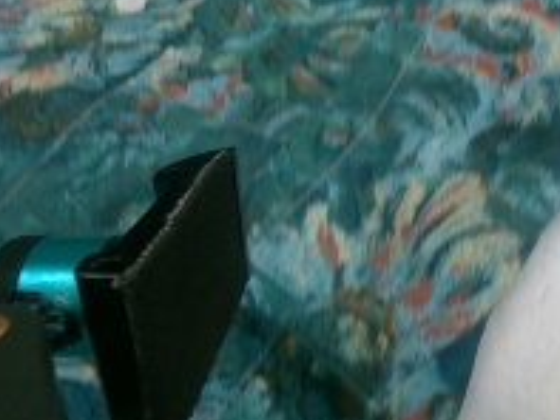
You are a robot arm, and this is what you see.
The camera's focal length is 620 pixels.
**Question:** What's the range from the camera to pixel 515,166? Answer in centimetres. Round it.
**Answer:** Depth: 17cm.

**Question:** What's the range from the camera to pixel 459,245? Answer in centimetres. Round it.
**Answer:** Depth: 16cm.

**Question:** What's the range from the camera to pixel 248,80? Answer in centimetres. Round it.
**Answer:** Depth: 24cm.

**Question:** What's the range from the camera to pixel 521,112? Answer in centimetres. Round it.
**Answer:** Depth: 19cm.

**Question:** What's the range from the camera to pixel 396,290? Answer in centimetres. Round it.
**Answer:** Depth: 16cm.

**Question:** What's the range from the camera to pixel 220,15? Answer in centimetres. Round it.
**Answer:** Depth: 27cm.

